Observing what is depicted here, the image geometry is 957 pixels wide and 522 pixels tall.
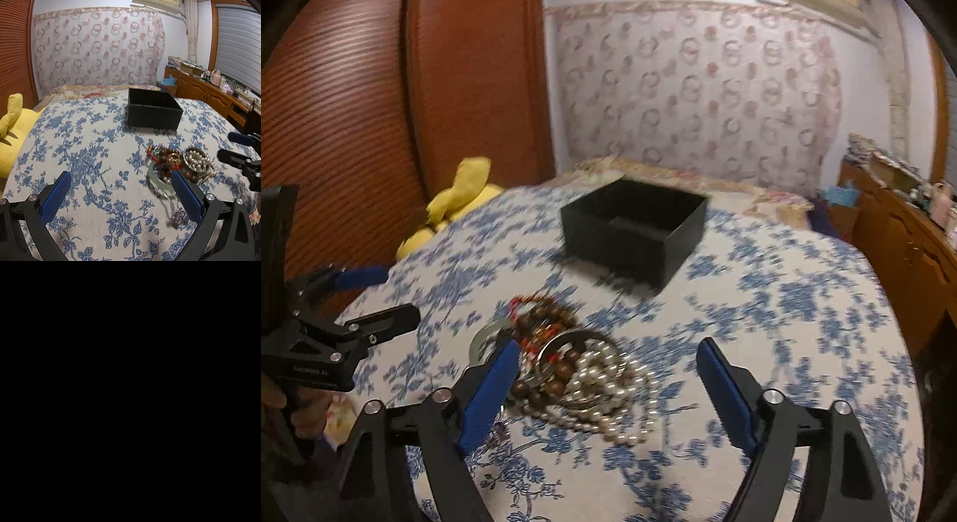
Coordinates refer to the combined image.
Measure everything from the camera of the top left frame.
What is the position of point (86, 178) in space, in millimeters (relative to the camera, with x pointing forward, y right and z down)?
(173, -68, 75)

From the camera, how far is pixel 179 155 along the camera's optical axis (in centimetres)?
21.4

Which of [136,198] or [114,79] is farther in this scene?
[114,79]

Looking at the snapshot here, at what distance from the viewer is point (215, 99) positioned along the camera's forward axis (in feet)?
4.04

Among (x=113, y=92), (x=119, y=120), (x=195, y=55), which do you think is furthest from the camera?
(x=195, y=55)

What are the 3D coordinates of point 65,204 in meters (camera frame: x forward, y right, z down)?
(0.131, -0.088, 0.103)

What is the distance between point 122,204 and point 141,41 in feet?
7.61

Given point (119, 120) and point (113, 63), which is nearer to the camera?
point (119, 120)

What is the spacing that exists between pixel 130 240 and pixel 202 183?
6.06 inches

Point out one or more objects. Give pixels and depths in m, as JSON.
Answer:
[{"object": "black box", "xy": [153, 111], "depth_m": 0.270}, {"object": "floral bedspread", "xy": [89, 152], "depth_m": 0.218}]

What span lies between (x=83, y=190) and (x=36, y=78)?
2.35m

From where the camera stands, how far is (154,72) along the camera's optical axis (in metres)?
2.15

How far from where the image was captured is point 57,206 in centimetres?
6.8

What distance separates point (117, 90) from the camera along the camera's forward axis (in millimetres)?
1346

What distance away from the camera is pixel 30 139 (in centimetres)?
22.3

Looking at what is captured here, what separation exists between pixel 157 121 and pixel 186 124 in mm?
114

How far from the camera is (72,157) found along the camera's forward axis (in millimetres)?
203

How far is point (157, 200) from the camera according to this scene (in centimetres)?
15.5
